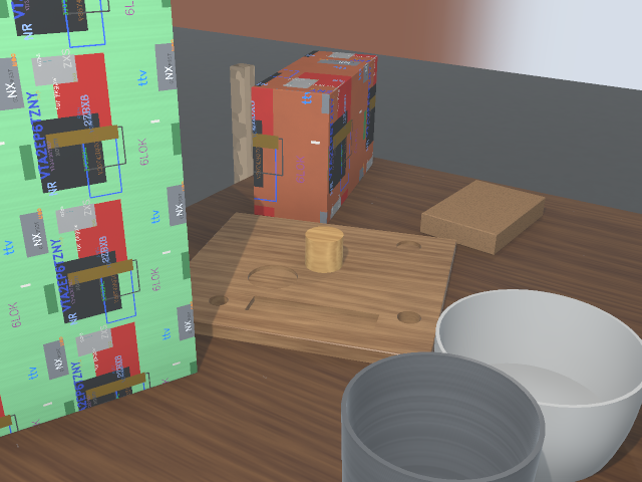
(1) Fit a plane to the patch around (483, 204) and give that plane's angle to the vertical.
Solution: 90°
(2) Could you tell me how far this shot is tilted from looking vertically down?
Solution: 64°
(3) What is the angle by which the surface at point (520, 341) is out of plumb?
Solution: 10°
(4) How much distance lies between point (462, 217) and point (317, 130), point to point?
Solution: 15 cm
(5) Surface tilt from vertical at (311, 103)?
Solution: 0°
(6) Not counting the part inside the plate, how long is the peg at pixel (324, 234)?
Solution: 3 cm
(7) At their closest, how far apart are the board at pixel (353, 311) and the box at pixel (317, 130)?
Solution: 2 cm
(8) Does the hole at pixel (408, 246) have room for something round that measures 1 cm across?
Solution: Yep
